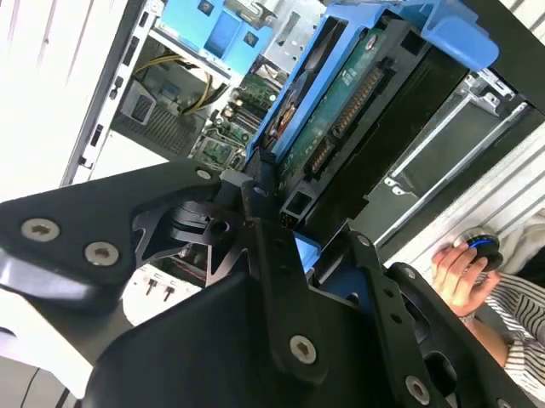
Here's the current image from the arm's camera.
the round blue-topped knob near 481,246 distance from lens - 569 millimeters.
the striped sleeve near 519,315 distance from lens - 836 millimeters.
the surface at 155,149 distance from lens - 357 millimeters.
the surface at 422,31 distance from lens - 96 millimeters.
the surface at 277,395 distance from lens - 61 millimeters.
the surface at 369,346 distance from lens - 82 millimeters.
